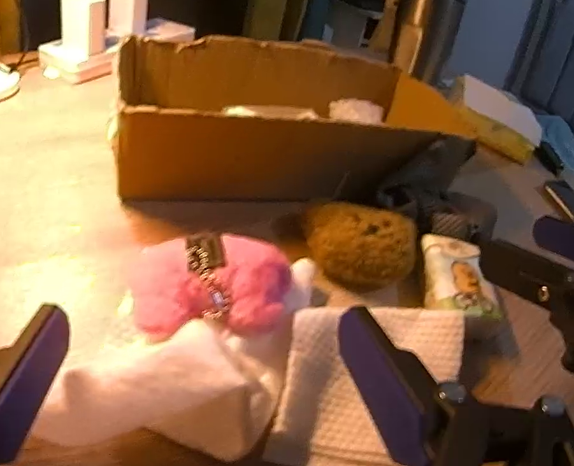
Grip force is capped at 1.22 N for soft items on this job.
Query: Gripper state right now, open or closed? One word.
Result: Open
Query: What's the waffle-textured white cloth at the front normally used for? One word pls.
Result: Wiping
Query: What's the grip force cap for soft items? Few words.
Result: 1.22 N
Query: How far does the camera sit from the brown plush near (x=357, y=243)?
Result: 20.9 centimeters
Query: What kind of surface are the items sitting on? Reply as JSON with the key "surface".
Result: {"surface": "wooden tabletop"}
